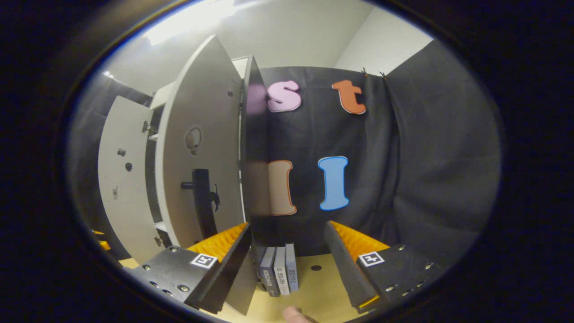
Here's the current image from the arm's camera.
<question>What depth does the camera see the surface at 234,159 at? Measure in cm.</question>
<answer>34.5 centimetres</answer>
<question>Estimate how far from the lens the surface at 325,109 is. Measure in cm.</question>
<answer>70.3 centimetres</answer>
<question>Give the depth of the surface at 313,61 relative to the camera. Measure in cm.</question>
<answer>147.6 centimetres</answer>
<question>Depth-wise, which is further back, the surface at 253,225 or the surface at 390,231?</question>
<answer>The surface at 390,231</answer>
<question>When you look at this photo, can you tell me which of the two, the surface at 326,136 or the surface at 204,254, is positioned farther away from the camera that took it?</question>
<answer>The surface at 326,136</answer>
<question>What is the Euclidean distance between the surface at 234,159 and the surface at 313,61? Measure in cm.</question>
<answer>202.1 centimetres</answer>
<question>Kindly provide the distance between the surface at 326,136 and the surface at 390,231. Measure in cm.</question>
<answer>80.8 centimetres</answer>
